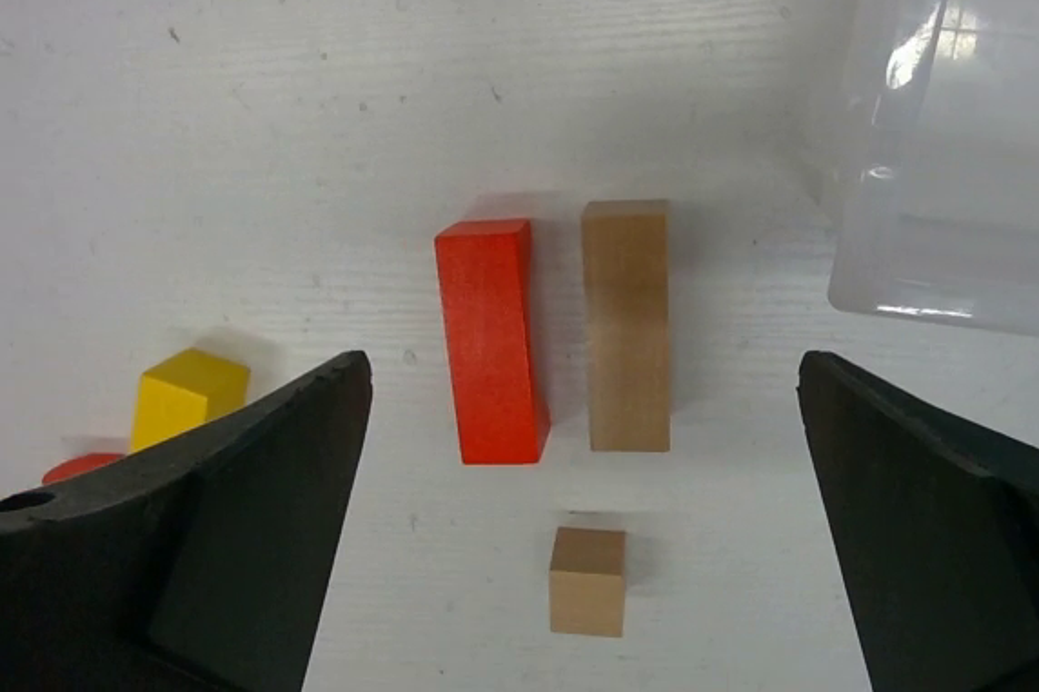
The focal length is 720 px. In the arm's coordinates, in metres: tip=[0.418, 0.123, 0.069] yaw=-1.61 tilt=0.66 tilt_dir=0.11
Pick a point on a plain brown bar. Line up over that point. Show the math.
Plain brown bar: at (627, 326)
Where the gripper would land: (615, 284)
Offset right in the image ~ 0.004 m
Offset up in the image ~ -0.013 m
Image right, in the arm's axes = (cos(yaw), sin(yaw)) = (cos(-1.61), sin(-1.61)) = (-0.039, -0.999)
Image up, in the arm's axes = (-sin(yaw), cos(yaw)) = (0.999, -0.039)
Move = offset right * image right + offset up * image up = 0.004 * (-0.039, -0.999) + (-0.013) * (0.999, -0.039) = (-0.013, -0.003) m
Target = tip + move = (0.418, 0.123) + (-0.013, -0.003) = (0.405, 0.120) m
Distance to move = sqrt((-0.013)**2 + (-0.003)**2) = 0.013 m
Lined up before moving (within 0.02 m)? 0.013 < 0.02, so yes
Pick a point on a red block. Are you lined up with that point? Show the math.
Red block: at (493, 340)
Where the gripper would land: (615, 284)
Offset right in the image ~ -0.036 m
Offset up in the image ~ -0.018 m
Image right, in the arm's axes = (cos(yaw), sin(yaw)) = (cos(-1.61), sin(-1.61)) = (-0.039, -0.999)
Image up, in the arm's axes = (-sin(yaw), cos(yaw)) = (0.999, -0.039)
Move = offset right * image right + offset up * image up = -0.036 * (-0.039, -0.999) + (-0.018) * (0.999, -0.039) = (-0.017, 0.037) m
Target = tip + move = (0.418, 0.123) + (-0.017, 0.037) = (0.401, 0.160) m
Distance to move = sqrt((-0.017)**2 + 0.037**2) = 0.041 m
Lined up (within 0.02 m)? 0.041 >= 0.02, so no
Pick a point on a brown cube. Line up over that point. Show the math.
Brown cube: at (591, 580)
Where the gripper would land: (615, 284)
Offset right in the image ~ -0.008 m
Offset up in the image ~ -0.102 m
Image right, in the arm's axes = (cos(yaw), sin(yaw)) = (cos(-1.61), sin(-1.61)) = (-0.039, -0.999)
Image up, in the arm's axes = (-sin(yaw), cos(yaw)) = (0.999, -0.039)
Move = offset right * image right + offset up * image up = -0.008 * (-0.039, -0.999) + (-0.102) * (0.999, -0.039) = (-0.102, 0.012) m
Target = tip + move = (0.418, 0.123) + (-0.102, 0.012) = (0.316, 0.135) m
Distance to move = sqrt((-0.102)**2 + 0.012**2) = 0.103 m
Lined up before moving (within 0.02 m)? 0.103 >= 0.02, so no
